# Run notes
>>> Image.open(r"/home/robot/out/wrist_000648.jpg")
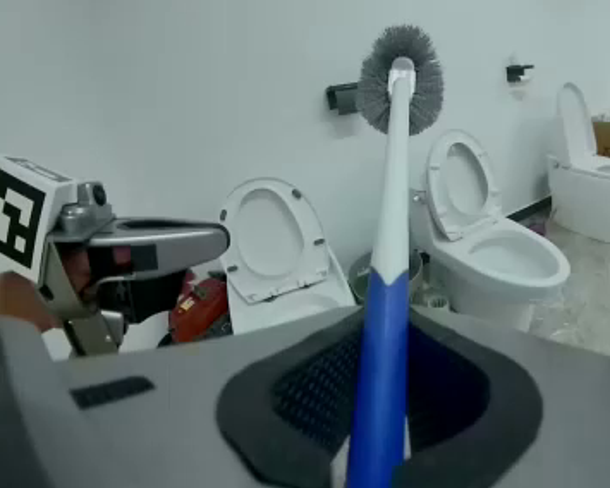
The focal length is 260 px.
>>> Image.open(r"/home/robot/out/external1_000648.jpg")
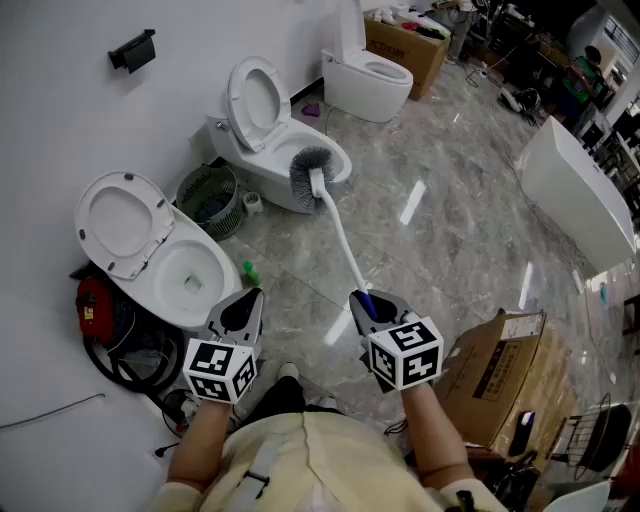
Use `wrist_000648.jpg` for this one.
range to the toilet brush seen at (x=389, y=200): 11.1 cm
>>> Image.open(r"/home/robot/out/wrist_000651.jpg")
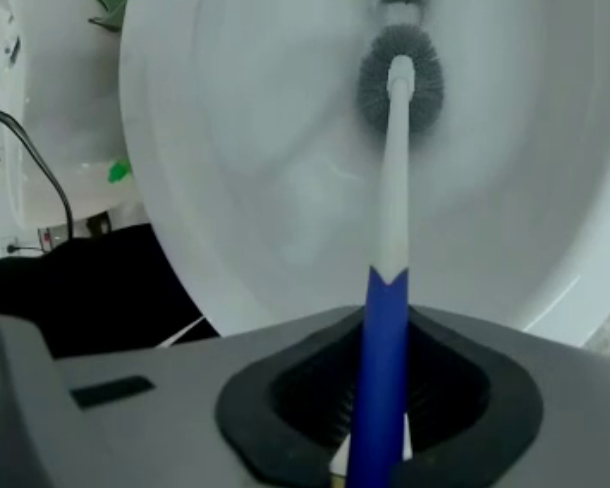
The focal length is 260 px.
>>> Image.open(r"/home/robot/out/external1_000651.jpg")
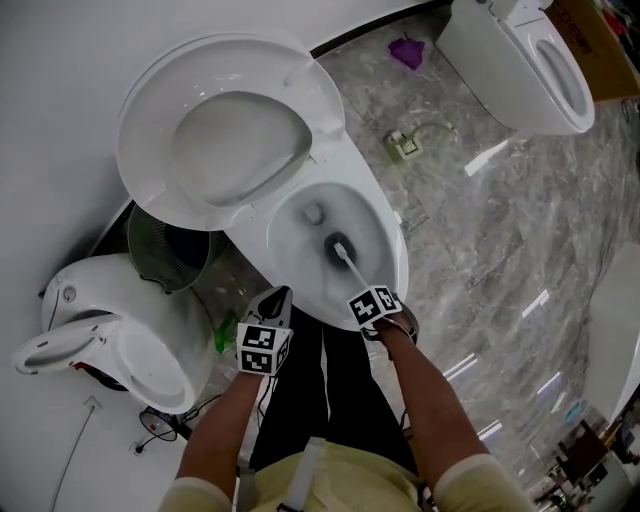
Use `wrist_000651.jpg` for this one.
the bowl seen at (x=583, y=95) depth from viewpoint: 6.3 cm
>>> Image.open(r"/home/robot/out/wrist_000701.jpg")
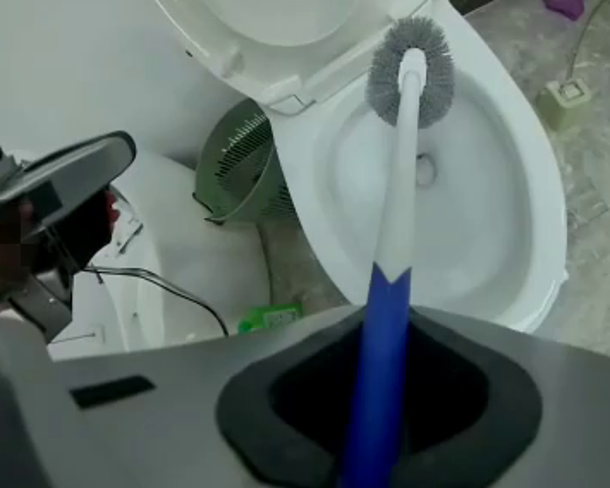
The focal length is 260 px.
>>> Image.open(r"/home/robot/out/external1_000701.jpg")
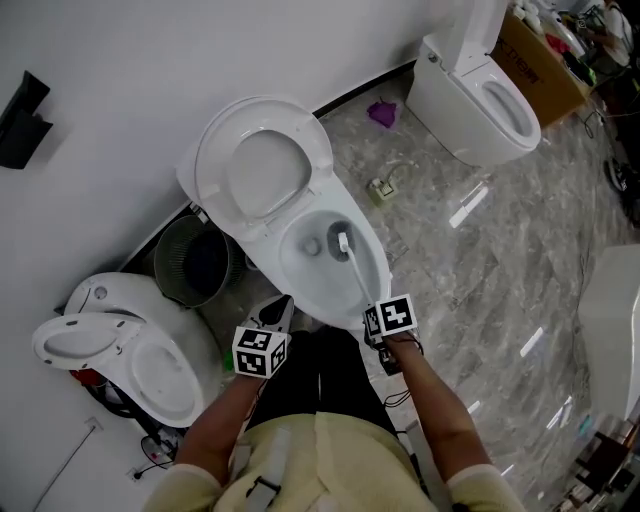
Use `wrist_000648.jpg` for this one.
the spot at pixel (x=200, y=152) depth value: 115.9 cm
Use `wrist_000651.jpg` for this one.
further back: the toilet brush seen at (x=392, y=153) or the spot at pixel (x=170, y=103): the spot at pixel (x=170, y=103)
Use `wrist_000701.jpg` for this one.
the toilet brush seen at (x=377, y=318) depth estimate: 9.1 cm
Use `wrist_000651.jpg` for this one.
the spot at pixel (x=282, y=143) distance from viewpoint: 23.7 cm
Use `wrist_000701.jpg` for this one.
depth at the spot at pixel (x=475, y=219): 37.6 cm
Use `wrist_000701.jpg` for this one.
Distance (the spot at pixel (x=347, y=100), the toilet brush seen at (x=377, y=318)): 39.1 cm
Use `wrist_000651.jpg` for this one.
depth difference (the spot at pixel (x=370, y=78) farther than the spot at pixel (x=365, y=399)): 10.2 cm
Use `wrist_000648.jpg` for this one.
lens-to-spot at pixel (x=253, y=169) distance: 121.0 cm
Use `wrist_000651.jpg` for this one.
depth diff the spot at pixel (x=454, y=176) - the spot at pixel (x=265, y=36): -3.6 cm
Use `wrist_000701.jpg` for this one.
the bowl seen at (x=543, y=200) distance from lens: 19.5 cm
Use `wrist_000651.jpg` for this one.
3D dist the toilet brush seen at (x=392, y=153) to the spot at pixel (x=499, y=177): 9.8 cm
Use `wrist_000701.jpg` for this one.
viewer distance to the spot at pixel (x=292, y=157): 42.8 cm
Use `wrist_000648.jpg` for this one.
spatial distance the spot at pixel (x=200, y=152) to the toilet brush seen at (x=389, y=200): 123.0 cm
